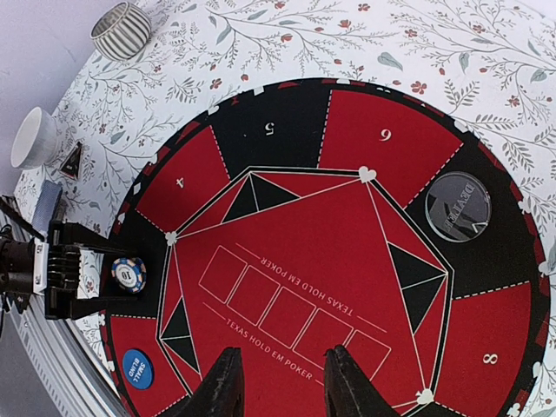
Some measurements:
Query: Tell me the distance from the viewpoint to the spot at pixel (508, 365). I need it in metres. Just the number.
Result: 0.175
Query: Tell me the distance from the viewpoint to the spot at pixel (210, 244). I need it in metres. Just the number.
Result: 0.286
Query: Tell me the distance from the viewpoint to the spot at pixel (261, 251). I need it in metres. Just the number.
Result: 0.268
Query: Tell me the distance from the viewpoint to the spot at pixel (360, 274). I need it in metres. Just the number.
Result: 0.237
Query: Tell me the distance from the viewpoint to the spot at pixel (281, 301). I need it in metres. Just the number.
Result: 0.251
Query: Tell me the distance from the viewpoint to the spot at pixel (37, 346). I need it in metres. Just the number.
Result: 0.346
